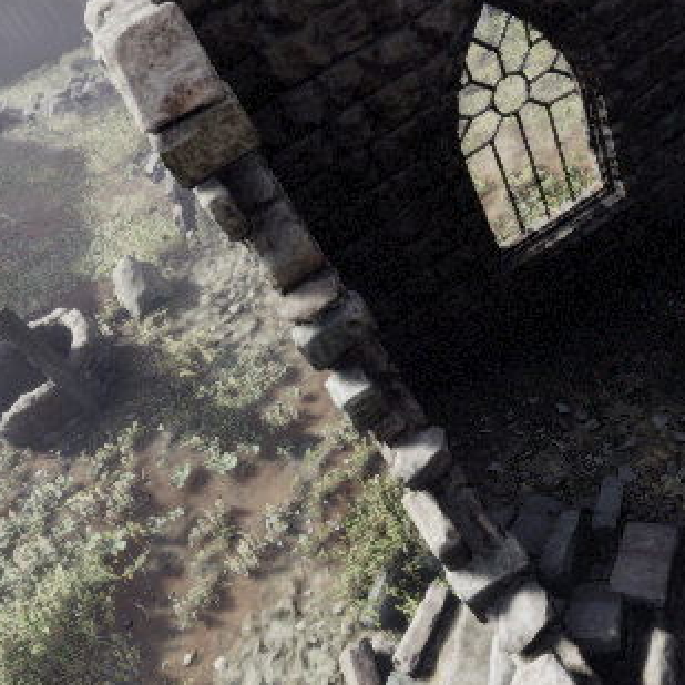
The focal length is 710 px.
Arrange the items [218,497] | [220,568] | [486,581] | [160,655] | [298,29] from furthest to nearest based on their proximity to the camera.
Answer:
[218,497]
[220,568]
[160,655]
[298,29]
[486,581]

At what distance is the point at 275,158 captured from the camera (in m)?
6.31

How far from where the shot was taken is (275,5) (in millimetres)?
5562

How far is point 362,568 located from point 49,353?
512cm

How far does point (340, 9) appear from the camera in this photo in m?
5.74

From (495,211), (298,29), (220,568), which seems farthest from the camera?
(495,211)

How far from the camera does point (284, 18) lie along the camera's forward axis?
5.64 metres

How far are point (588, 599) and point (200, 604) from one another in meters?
4.04

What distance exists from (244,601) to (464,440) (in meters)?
2.83

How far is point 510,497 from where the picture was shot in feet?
23.5

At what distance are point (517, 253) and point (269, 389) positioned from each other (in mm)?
3892

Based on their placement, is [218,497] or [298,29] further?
[218,497]

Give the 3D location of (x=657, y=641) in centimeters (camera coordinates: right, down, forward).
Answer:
(220, 206, 488)

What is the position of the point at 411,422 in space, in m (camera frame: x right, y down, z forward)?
(0.55, 0.59, 5.46)

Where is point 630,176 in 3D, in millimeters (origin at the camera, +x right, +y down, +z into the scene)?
(3367, -1945, 7804)

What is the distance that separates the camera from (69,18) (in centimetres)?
2606

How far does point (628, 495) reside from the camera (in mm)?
6566

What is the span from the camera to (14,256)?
47.7 ft

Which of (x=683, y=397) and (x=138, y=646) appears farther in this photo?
(x=138, y=646)

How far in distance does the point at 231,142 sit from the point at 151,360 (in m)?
7.04

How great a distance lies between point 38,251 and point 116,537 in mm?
7807

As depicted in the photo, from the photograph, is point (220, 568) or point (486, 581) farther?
point (220, 568)

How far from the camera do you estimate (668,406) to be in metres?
7.11
